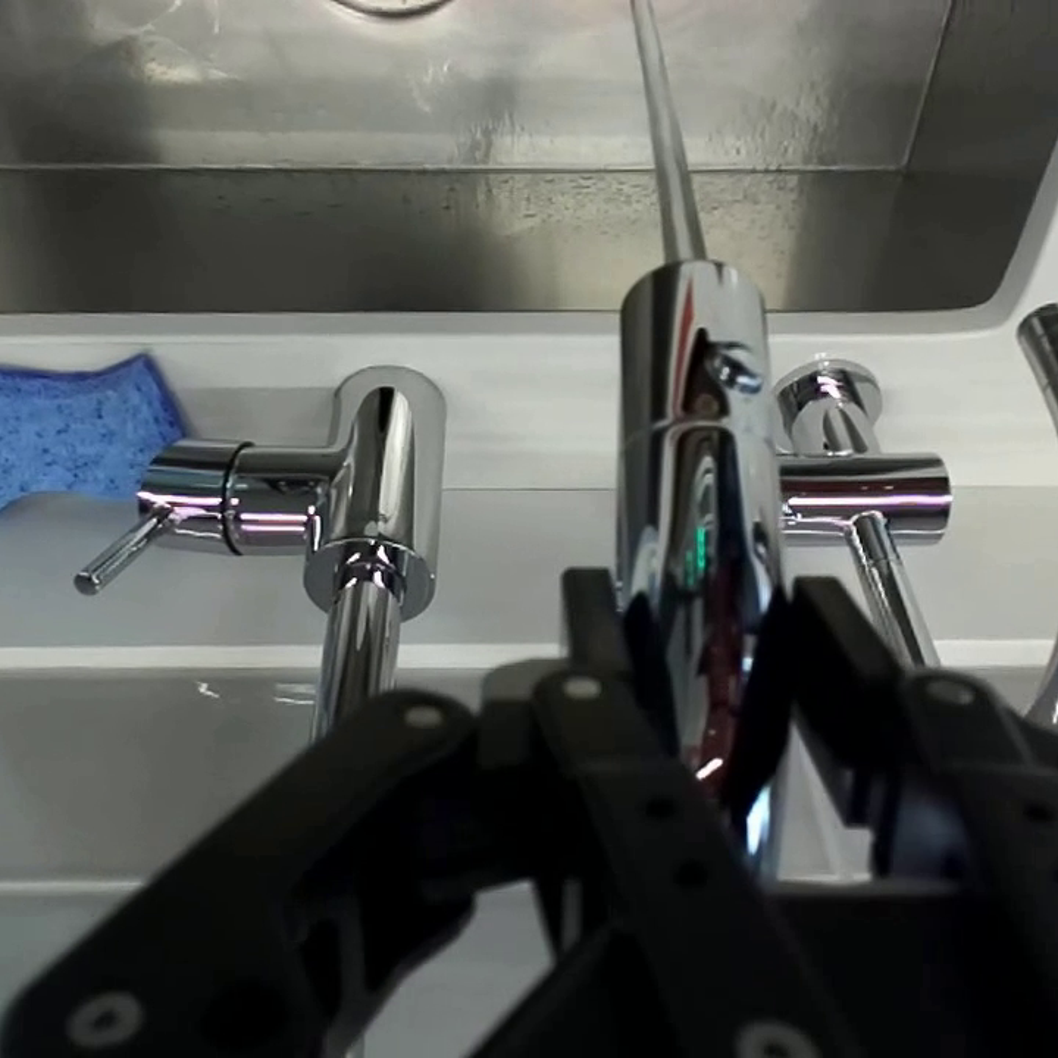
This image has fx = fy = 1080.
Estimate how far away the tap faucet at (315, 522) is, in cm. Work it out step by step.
Physical span ≈ 12.9 cm
Edge pixels: (183, 441), (433, 595)
Span in the image = √((433 - 183)² + (595 - 441)²) = 294 px
Depth = focal length · physical span / span in the image = 1080 · 12.9 / 294 = 47.4 cm
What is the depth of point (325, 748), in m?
0.114
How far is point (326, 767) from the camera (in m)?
0.110
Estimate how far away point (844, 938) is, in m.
0.090
